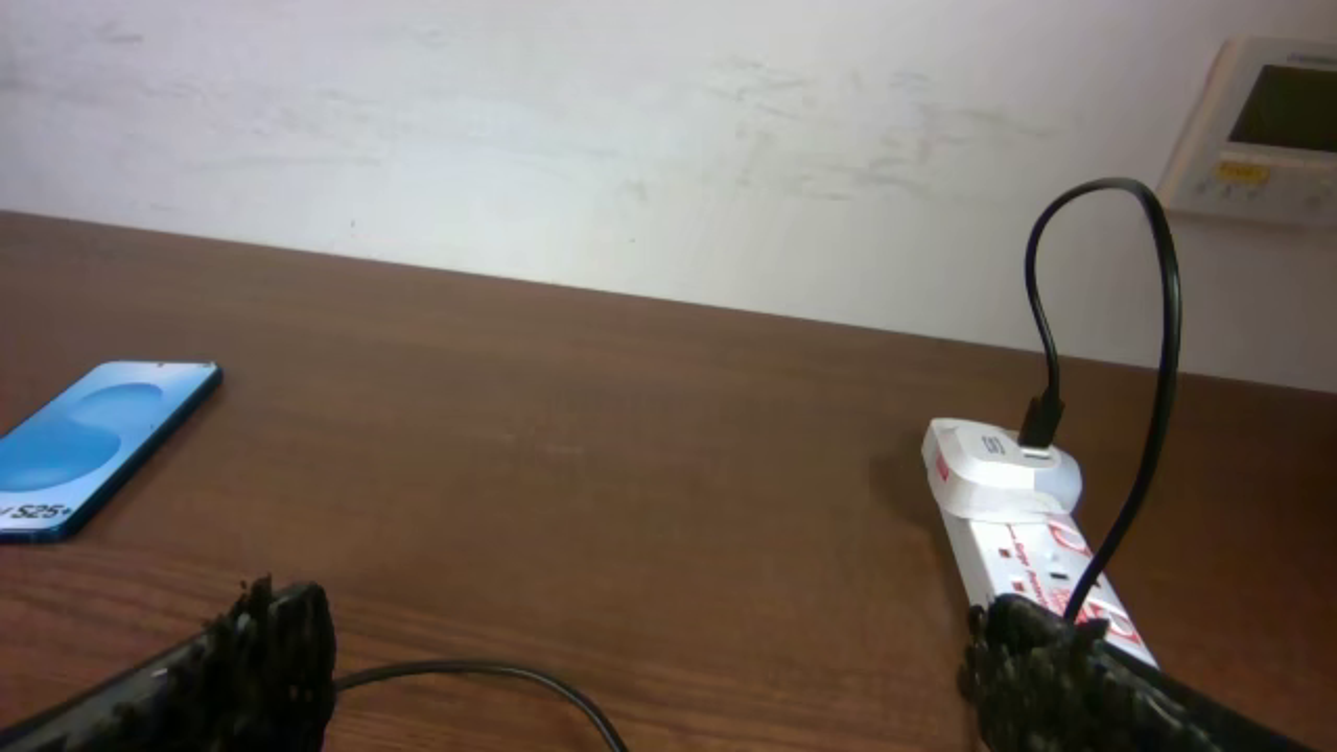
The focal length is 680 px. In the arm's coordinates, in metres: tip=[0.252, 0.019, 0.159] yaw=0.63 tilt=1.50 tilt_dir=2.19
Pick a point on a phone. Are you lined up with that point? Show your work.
Phone: pixel (72, 452)
Where the gripper would land if lowered straight down: below the image
Offset right in the image ≈ -0.300 m
Offset up in the image ≈ 0.222 m
Image right, in the arm's axes = (cos(yaw), sin(yaw)) = (cos(0.63), sin(0.63)) = (0.808, 0.589)
Image up, in the arm's axes = (-sin(yaw), cos(yaw)) = (-0.589, 0.808)
Move = offset right × image right + offset up × image up = -0.300 × (0.808, 0.589) + 0.222 × (-0.589, 0.808) = (-0.373, 0.003) m
Target = tip + move = (0.252, 0.019) + (-0.373, 0.003) = (-0.121, 0.022) m
Length of the move = √((-0.373)² + 0.003²) = 0.373 m
Lined up (within 0.02 m)? 0.373 ≥ 0.02, so no
